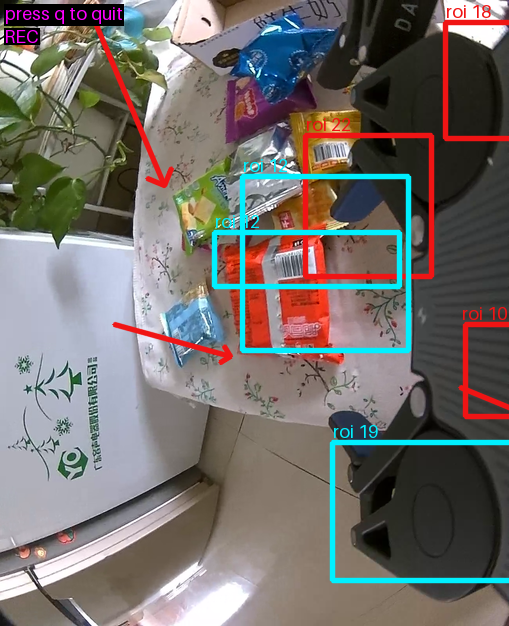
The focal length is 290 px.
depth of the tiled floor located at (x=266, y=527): 61 cm.
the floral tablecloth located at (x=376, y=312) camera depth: 20 cm.
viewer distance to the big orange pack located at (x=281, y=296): 21 cm.
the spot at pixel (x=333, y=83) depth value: 12 cm.
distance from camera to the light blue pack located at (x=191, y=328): 28 cm.
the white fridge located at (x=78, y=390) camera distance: 33 cm.
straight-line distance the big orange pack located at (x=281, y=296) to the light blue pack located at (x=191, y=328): 11 cm.
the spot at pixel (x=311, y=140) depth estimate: 19 cm.
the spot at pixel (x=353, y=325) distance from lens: 21 cm.
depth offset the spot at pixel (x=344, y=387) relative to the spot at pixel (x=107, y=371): -15 cm.
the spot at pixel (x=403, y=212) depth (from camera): 6 cm.
